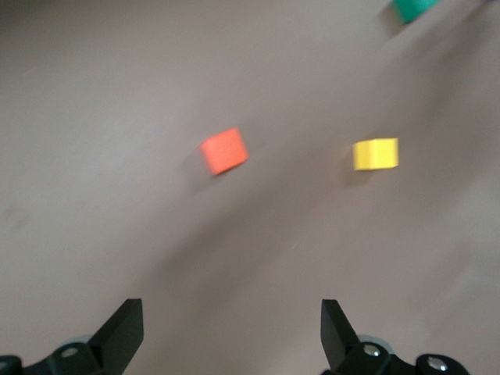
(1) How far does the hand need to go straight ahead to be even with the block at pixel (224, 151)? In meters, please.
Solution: About 0.286 m.
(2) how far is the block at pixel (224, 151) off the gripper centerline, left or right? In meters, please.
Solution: Left: 0.031 m.
